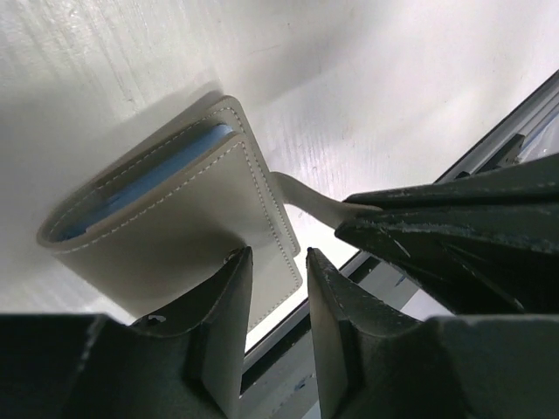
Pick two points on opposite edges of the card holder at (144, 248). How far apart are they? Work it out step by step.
True size ≈ 7.9 cm
Edges: (113, 299), (272, 176)
Apparent size = sqrt((272 - 113)^2 + (299 - 176)^2) = 201 px
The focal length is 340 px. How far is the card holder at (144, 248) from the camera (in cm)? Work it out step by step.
Distance from the camera = focal length * true size / apparent size = 340 * 7.9 / 201 = 13.4 cm
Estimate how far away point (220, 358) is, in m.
0.084
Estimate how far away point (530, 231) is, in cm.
10.9
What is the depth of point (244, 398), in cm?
25.1
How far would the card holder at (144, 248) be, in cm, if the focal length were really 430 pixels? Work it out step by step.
Distance from the camera = focal length * true size / apparent size = 430 * 7.9 / 201 = 16.9 cm
